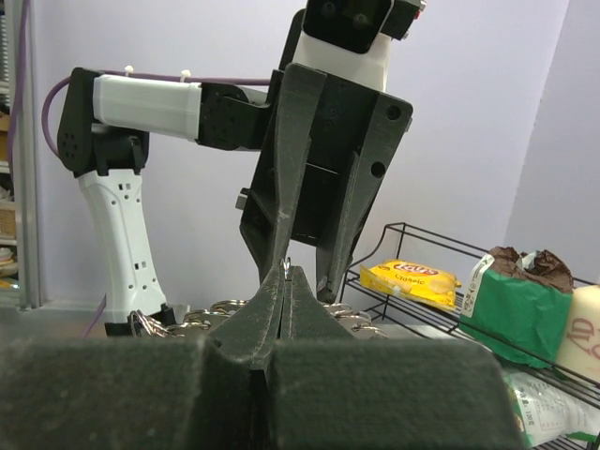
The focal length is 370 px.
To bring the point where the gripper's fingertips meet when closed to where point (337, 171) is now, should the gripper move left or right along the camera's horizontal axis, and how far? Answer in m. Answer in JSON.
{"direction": "right", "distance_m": 0.027}

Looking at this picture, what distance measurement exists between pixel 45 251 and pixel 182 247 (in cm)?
26.5

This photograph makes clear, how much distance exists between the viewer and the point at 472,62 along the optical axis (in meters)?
0.783

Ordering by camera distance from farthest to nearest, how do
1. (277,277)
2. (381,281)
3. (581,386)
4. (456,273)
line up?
(456,273)
(381,281)
(581,386)
(277,277)

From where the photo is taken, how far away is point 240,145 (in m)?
0.323

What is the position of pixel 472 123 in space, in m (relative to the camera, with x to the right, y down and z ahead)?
(0.380, -0.232, 0.819)

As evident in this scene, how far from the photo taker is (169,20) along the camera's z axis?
0.661 meters

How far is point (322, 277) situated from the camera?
0.182 meters

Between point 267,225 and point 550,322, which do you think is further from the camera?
point 550,322

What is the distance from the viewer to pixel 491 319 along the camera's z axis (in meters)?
0.538

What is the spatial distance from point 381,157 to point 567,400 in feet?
1.698

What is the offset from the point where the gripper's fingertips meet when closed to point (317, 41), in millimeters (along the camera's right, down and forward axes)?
(15, -126, 61)

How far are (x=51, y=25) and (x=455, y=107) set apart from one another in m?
0.793

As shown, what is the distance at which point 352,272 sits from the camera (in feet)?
2.626

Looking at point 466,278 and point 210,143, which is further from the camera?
point 466,278

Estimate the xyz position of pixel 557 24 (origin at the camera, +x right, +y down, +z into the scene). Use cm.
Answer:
(55.8, -44.3, 79.7)

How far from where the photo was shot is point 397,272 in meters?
0.707

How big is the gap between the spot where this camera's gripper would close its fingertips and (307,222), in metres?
0.088

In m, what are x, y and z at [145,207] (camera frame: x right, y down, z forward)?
(-0.315, -0.039, 0.736)

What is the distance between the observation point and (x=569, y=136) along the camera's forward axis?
762mm

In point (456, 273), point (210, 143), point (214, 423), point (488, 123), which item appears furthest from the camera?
point (456, 273)

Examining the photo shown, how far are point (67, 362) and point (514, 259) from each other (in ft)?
2.045

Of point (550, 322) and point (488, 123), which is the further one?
point (488, 123)

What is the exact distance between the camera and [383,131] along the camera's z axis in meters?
0.199

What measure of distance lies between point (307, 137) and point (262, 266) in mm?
71

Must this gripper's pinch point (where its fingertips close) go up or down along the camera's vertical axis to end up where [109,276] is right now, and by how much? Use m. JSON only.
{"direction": "down", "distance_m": 0.045}

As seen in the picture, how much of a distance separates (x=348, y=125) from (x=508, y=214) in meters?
0.840
